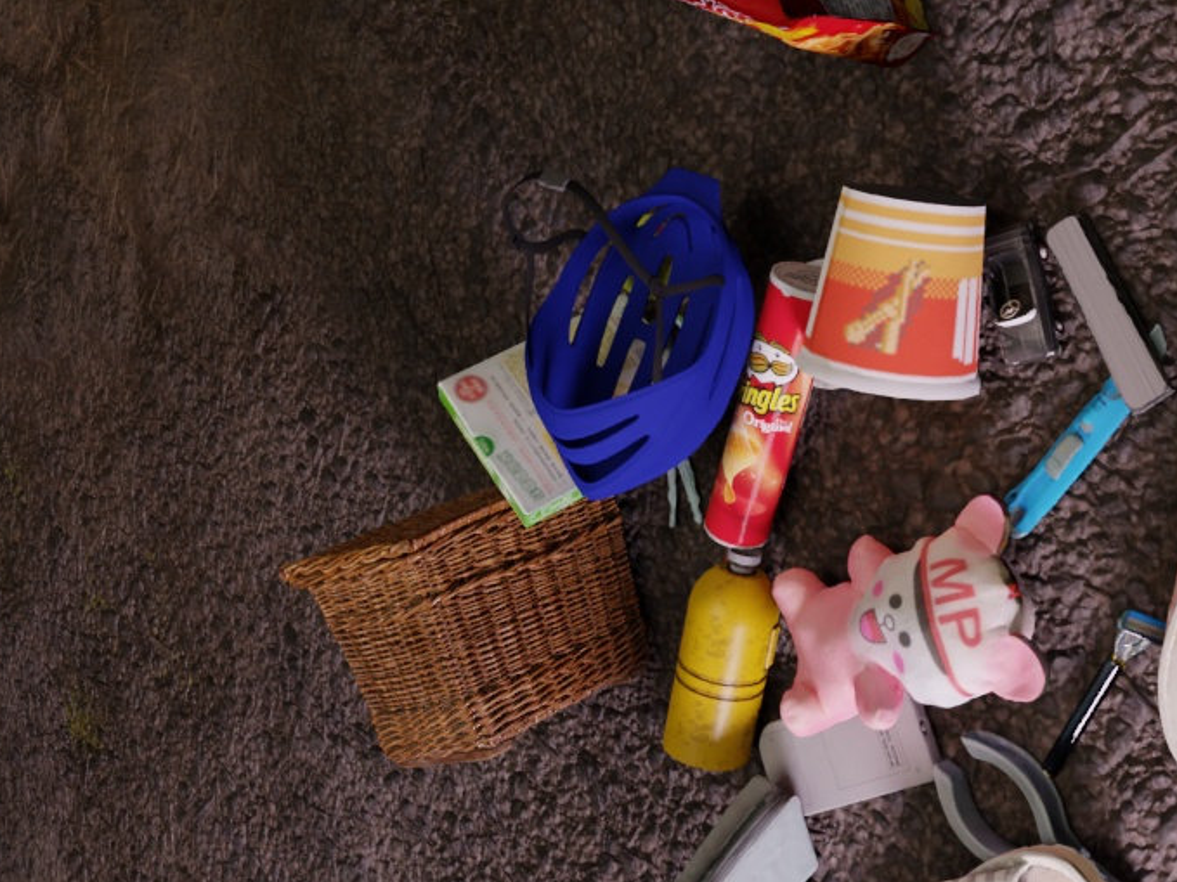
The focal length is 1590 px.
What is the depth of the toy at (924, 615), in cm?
108.8
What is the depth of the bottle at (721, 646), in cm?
120.7
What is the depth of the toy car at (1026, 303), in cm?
104.5
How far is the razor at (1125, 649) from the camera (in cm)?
104.1
